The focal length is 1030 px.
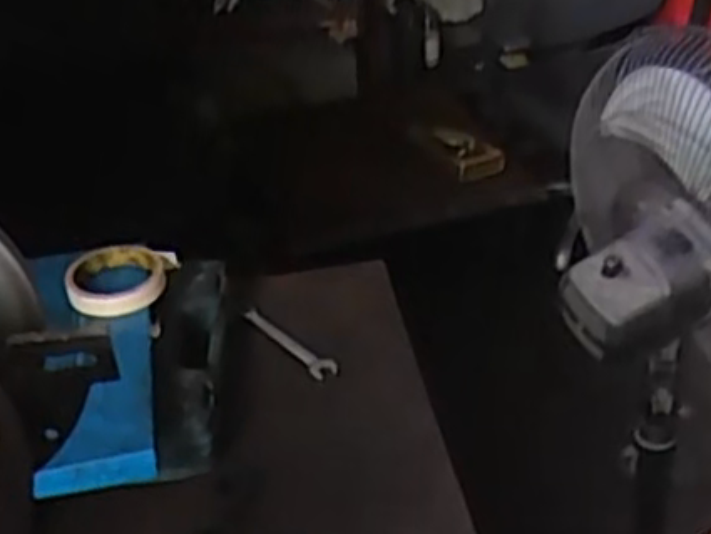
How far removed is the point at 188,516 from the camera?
821 mm

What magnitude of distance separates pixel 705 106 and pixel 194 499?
648 millimetres

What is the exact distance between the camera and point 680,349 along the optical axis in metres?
1.193

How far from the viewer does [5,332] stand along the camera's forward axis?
399 millimetres

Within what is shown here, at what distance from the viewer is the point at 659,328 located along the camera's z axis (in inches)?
43.48

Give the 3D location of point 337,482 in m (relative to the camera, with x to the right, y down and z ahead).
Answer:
(-0.016, 0.186, 0.882)

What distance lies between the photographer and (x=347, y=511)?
0.853m

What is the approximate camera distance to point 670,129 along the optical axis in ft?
3.831

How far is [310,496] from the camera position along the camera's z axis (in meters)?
0.864

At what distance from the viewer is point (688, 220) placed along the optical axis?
1.093 m

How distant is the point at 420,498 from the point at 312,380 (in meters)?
0.188

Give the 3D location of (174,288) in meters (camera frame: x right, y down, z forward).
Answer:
(-0.182, 0.023, 1.038)

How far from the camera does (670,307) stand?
1.085 metres

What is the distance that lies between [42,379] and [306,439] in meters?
0.541

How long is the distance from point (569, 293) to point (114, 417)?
19.82 inches

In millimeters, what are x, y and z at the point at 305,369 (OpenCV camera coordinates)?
(-50, 101, 1013)
